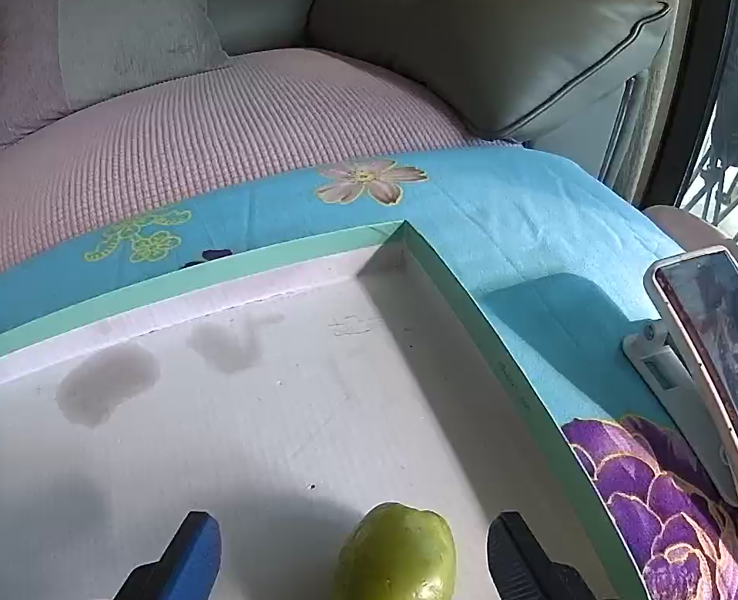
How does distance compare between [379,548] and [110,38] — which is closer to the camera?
[379,548]

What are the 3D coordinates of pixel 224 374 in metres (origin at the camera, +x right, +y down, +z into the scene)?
(-0.069, 0.034, 0.217)

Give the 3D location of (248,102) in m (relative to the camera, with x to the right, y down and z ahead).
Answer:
(-0.130, -0.228, 0.489)

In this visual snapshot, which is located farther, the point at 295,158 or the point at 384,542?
the point at 295,158

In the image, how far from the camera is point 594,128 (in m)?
0.503

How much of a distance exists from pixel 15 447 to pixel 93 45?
0.634 metres

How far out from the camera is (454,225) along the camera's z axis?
30.8 cm

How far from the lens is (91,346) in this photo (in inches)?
9.01

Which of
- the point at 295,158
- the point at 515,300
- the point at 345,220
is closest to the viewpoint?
the point at 515,300

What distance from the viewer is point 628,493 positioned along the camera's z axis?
16.4 centimetres

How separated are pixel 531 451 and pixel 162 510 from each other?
15.2 centimetres

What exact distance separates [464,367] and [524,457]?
0.174ft

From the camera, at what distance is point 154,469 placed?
17.8 centimetres

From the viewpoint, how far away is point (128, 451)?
0.605 ft

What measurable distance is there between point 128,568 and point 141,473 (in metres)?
0.044

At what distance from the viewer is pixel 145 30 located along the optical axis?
1.875 feet

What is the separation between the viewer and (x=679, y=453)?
0.579 feet

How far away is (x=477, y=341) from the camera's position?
21.0 cm

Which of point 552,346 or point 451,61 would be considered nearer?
point 552,346

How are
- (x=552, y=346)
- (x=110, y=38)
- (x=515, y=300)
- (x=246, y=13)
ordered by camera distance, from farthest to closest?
1. (x=246, y=13)
2. (x=110, y=38)
3. (x=515, y=300)
4. (x=552, y=346)

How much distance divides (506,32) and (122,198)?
423mm

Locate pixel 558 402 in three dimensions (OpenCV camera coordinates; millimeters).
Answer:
(88, 44, 201)

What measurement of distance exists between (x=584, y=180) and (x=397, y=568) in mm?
360
